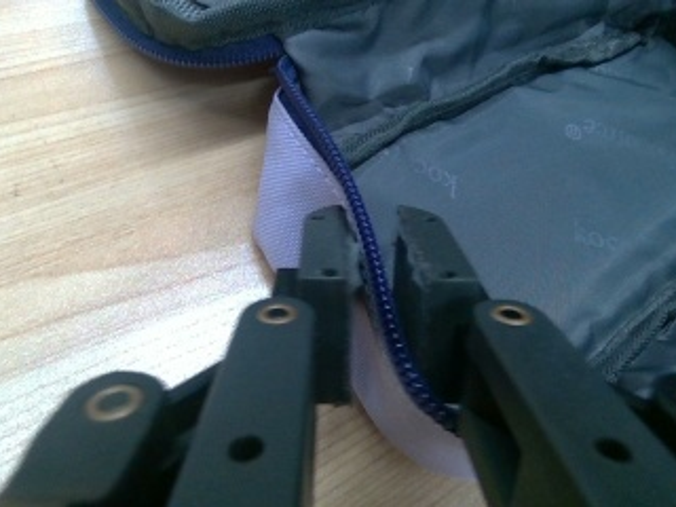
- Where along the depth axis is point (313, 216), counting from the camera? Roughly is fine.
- 97mm from the camera.
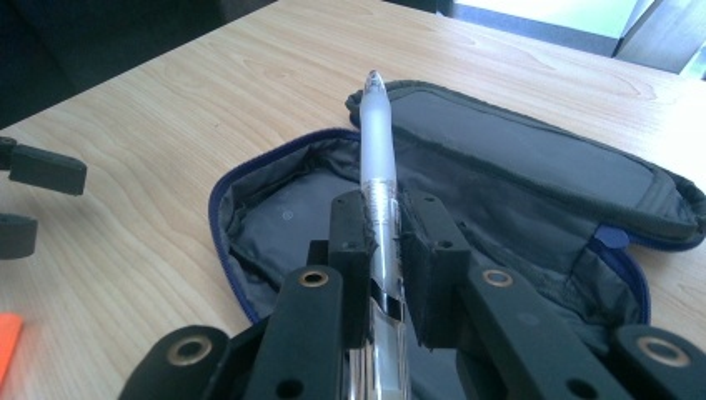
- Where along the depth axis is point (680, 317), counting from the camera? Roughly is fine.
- 181mm from the camera.
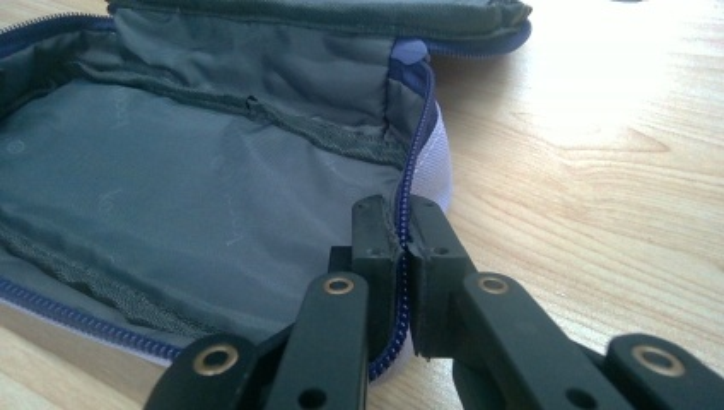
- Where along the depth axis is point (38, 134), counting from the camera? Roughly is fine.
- 169mm from the camera.
